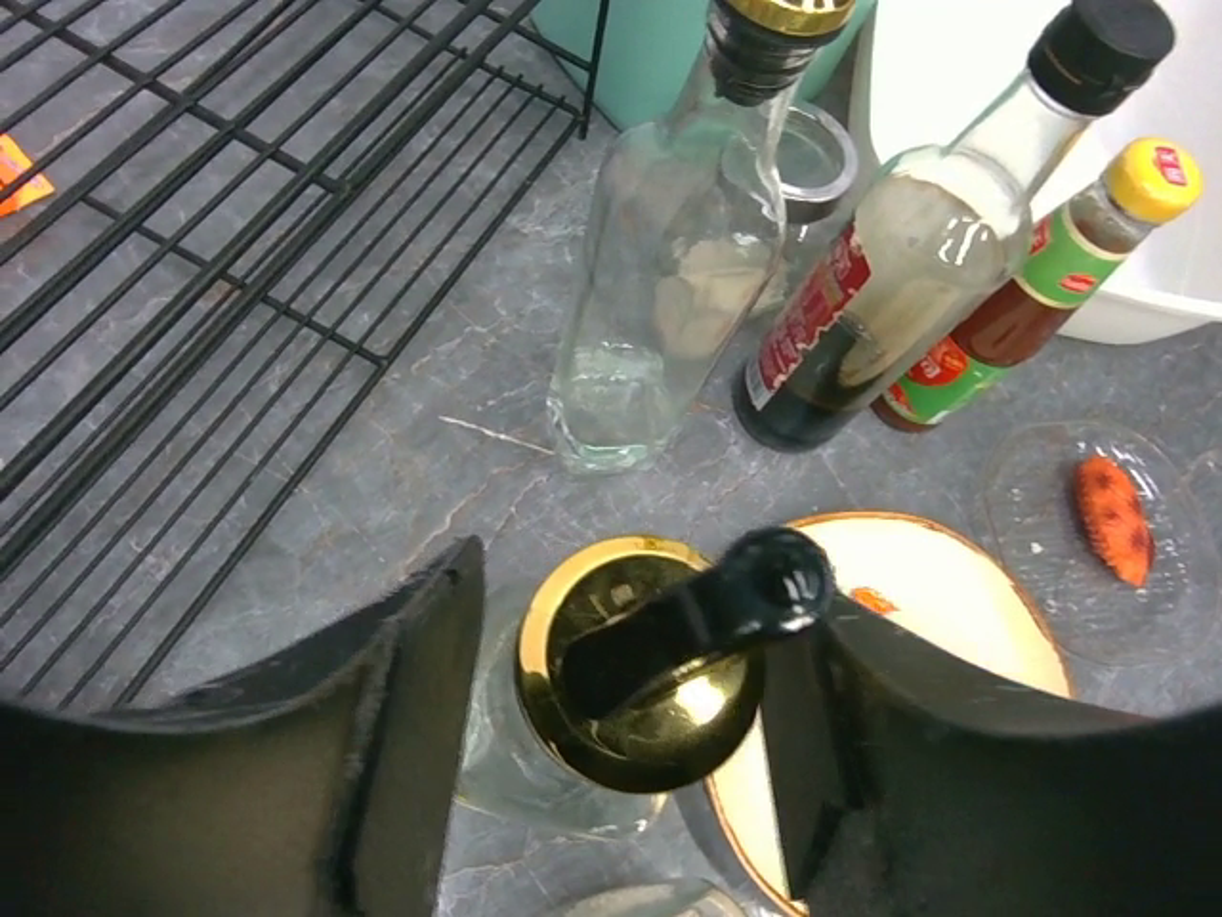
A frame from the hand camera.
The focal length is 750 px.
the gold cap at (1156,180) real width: 0.032 meters.
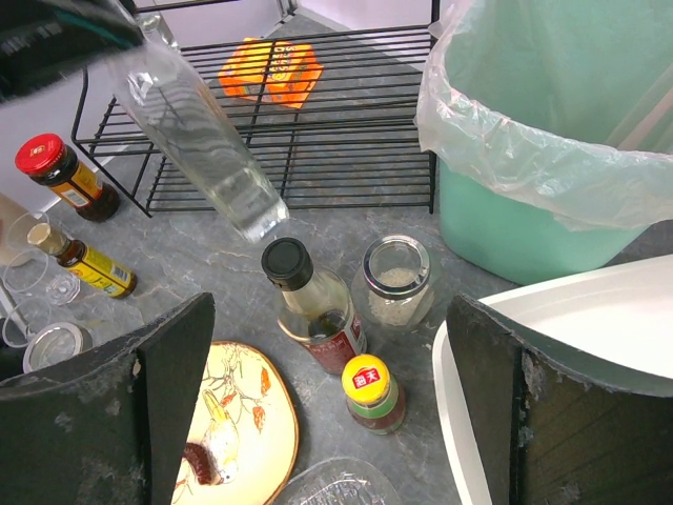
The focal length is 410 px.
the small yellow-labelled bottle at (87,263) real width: 0.037 meters.
